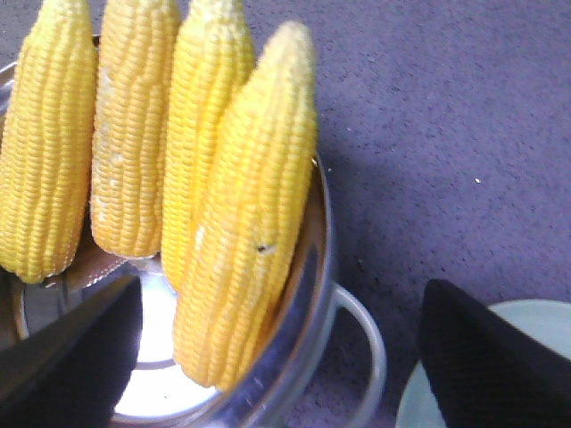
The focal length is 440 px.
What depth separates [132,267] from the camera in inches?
12.06

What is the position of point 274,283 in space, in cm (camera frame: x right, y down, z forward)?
(-0.5, 4.0, 21.1)

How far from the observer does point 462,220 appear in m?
0.350

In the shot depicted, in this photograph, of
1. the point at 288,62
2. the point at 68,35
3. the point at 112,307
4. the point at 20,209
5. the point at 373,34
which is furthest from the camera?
the point at 373,34

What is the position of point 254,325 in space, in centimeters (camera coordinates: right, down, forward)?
(-1.5, 6.1, 21.6)

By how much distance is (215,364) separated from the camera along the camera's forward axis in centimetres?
21.8

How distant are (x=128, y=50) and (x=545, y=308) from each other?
11.65 inches

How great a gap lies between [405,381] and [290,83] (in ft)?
0.742

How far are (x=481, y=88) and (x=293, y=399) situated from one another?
0.320 metres

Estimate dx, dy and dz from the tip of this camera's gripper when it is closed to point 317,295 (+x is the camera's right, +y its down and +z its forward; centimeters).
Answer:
(1.5, 1.4, 8.6)

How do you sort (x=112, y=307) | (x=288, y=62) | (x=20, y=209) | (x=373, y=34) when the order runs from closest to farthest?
1. (x=112, y=307)
2. (x=288, y=62)
3. (x=20, y=209)
4. (x=373, y=34)

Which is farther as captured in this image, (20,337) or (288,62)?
(20,337)

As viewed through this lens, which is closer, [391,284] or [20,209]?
[20,209]

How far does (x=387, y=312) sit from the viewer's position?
32.7cm

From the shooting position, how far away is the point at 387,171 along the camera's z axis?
0.371 metres

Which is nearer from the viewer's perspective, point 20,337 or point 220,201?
point 220,201

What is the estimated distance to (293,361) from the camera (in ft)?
0.648

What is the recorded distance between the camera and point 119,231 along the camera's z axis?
0.266 m

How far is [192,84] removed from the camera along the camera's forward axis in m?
0.220

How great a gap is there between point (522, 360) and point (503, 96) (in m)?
0.364

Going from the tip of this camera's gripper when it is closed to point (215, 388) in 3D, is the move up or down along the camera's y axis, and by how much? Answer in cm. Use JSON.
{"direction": "down", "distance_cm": 6.7}

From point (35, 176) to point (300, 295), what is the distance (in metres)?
0.161

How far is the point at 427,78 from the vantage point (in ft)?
1.328

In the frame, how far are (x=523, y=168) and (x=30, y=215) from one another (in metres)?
0.355

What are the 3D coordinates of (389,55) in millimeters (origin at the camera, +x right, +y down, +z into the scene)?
(97, -135, 418)

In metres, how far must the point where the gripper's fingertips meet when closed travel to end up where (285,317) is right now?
0.090

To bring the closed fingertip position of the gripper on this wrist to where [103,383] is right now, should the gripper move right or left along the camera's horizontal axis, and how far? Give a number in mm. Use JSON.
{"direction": "left", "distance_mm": 39}
